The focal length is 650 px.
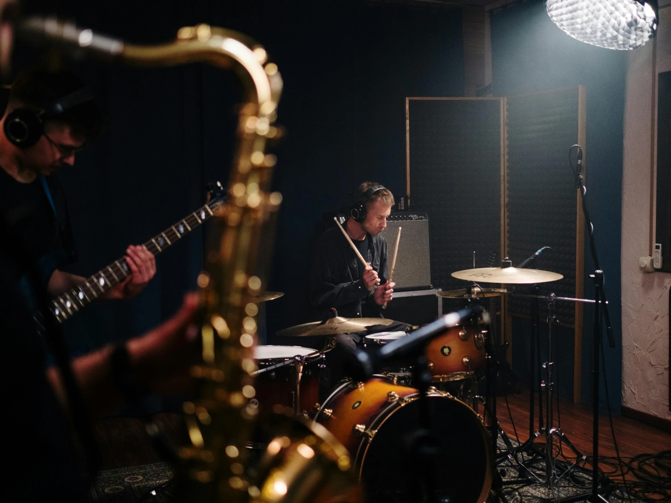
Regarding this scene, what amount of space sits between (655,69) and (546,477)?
267 centimetres

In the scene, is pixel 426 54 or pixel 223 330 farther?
pixel 426 54

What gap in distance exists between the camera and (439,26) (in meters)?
5.51

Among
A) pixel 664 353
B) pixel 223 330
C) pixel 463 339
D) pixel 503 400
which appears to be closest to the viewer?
pixel 223 330

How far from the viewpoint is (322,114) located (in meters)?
5.19

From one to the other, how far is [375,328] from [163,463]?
149 cm

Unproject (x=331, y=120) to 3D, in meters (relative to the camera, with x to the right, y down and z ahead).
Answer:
(-0.03, -1.06, 5.22)

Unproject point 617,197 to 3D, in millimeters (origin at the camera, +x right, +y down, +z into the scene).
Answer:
(1968, -374, 4491)

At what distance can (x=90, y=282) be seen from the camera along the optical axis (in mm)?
2634

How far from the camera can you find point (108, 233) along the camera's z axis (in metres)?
4.51

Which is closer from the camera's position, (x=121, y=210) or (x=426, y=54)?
(x=121, y=210)

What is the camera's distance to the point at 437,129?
5.38 m

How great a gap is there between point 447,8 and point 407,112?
1.02 meters

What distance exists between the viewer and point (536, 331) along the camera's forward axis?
12.4 feet

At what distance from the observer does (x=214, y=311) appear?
92cm

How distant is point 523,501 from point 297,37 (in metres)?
3.67

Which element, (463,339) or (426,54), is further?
(426,54)

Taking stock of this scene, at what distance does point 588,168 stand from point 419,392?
3881 millimetres

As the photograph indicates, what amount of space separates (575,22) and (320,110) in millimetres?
2442

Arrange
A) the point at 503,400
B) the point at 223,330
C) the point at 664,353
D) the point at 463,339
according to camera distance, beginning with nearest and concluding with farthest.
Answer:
the point at 223,330 < the point at 463,339 < the point at 664,353 < the point at 503,400

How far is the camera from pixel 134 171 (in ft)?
15.0

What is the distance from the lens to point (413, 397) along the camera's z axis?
261 centimetres

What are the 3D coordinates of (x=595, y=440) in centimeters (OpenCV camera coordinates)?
(124, 90, 306)
